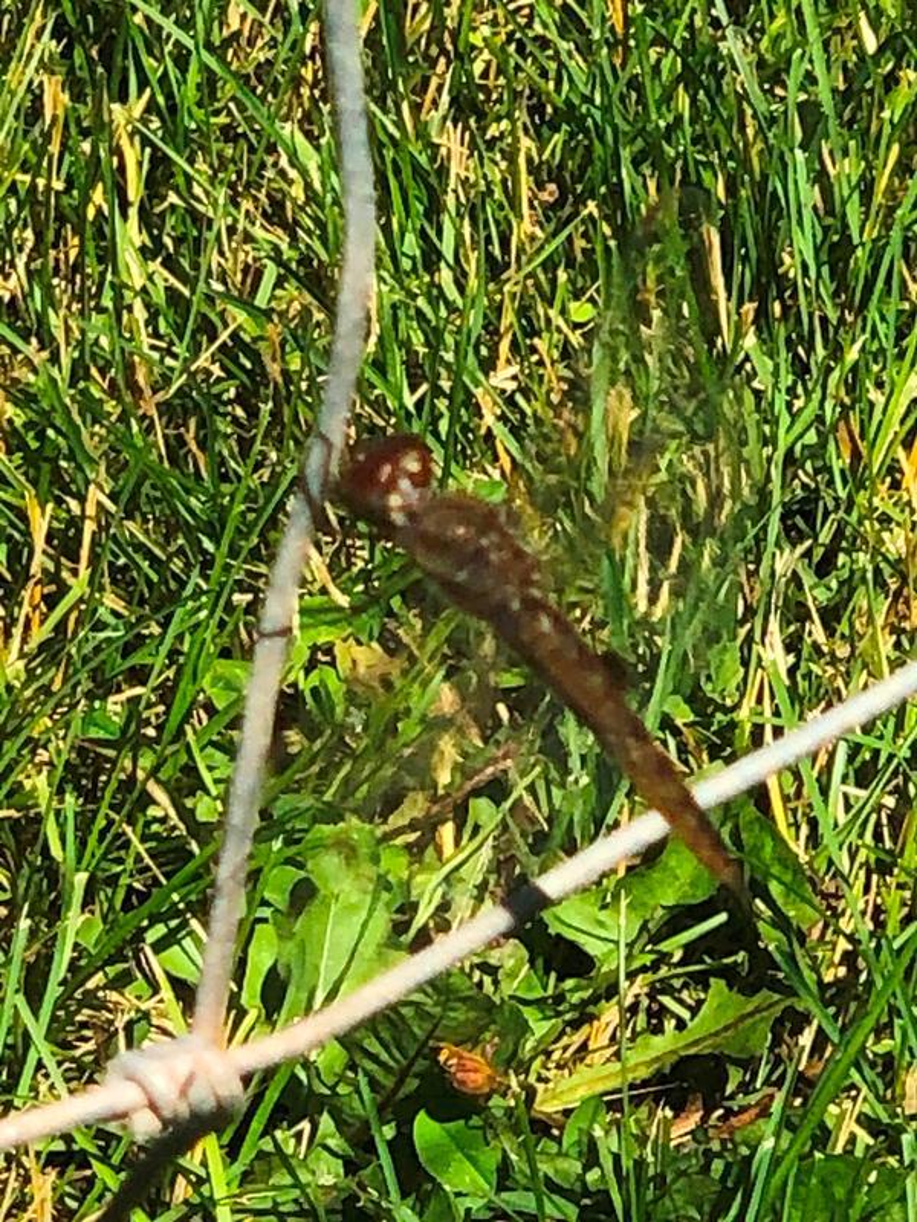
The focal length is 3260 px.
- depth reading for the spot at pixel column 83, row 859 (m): 0.374
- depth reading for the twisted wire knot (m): 0.258
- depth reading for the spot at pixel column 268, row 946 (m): 0.365
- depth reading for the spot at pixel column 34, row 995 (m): 0.363
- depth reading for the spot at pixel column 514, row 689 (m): 0.325
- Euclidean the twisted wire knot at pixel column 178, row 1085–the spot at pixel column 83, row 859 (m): 0.118
